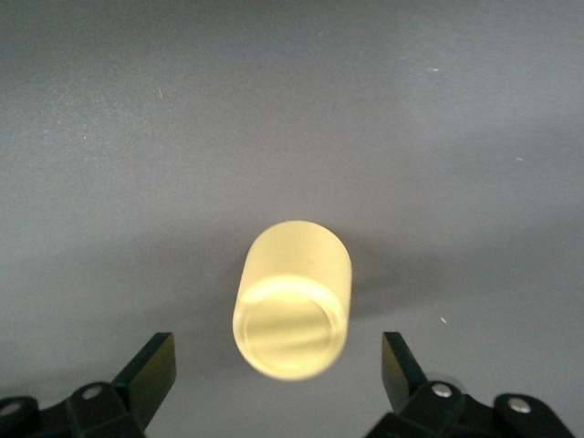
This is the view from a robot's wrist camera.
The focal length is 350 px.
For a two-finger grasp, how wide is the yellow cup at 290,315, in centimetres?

~5.7 centimetres.

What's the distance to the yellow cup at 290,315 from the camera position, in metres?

~0.170 metres.

